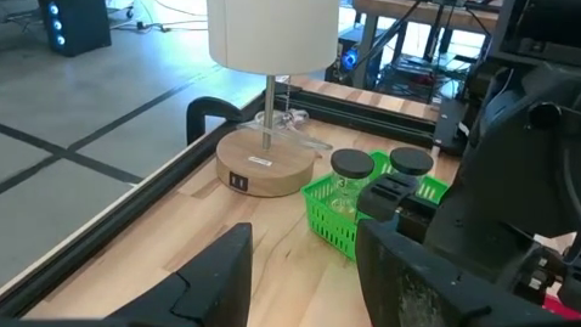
Query: Is the target, the green basket at (332, 226), left or right of where the fingers are?
a. left b. right
Result: b
Query: 7in forward along the gripper axis — would that still leave it short of the green basket at (332, 226)?
a. Yes b. No
Result: a
